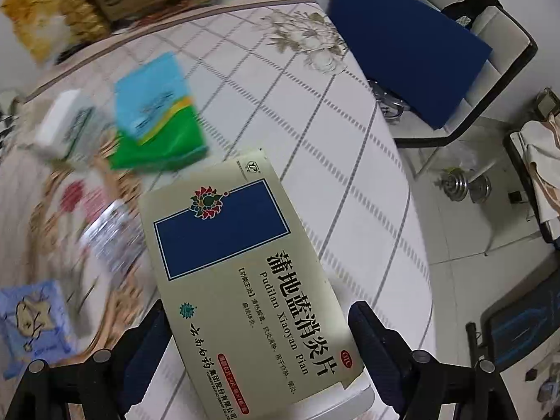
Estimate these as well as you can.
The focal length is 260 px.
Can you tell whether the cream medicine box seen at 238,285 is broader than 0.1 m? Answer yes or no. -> no
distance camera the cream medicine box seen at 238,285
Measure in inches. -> 4.1 in
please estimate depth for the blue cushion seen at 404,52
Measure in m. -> 0.468 m
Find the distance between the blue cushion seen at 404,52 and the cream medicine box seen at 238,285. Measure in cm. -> 73.0 cm
